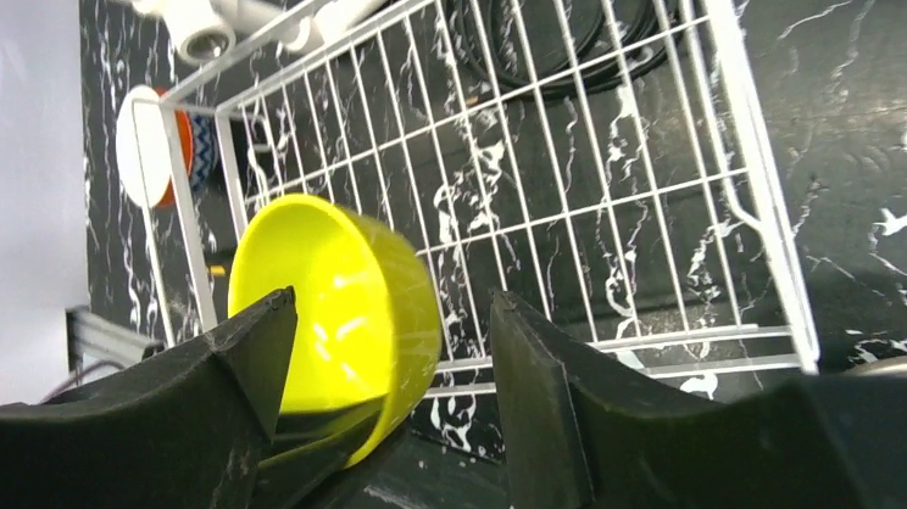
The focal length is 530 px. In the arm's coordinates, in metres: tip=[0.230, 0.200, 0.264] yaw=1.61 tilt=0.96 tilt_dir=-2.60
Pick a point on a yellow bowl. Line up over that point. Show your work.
Yellow bowl: pixel (317, 247)
Going straight down, the gripper lands at: (612, 244)
Offset right in the image ≈ -0.088 m
Offset up in the image ≈ 0.006 m
Image right, in the arm's axes = (cos(yaw), sin(yaw)) = (cos(1.61), sin(1.61)) = (-0.039, 0.999)
Image up, in the arm's axes = (-sin(yaw), cos(yaw)) = (-0.999, -0.039)
Move = offset right * image right + offset up * image up = -0.088 * (-0.039, 0.999) + 0.006 * (-0.999, -0.039) = (-0.003, -0.088) m
New position = tip + move = (0.230, 0.200) + (-0.003, -0.088) = (0.227, 0.112) m
Length of the move = sqrt((-0.003)^2 + (-0.088)^2) = 0.088 m
Already lined up (within 0.02 m)? 0.088 >= 0.02, so no
